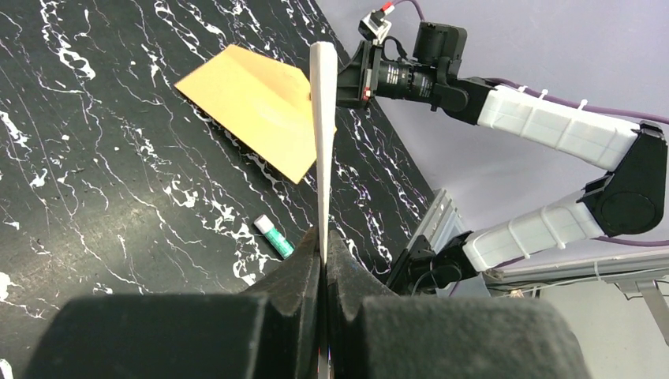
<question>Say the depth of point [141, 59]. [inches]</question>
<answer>Somewhere near 17.8 in.</answer>
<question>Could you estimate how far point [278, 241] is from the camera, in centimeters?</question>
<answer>The depth is 48.9 cm.</answer>
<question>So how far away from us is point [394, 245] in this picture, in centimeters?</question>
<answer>69.2 cm.</answer>
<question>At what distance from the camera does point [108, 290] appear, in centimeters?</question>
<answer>About 35.1 cm from the camera.</answer>
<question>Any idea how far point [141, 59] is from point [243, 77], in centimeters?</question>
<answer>About 14.5 cm, straight-line.</answer>
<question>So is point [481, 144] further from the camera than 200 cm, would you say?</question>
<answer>Nope</answer>
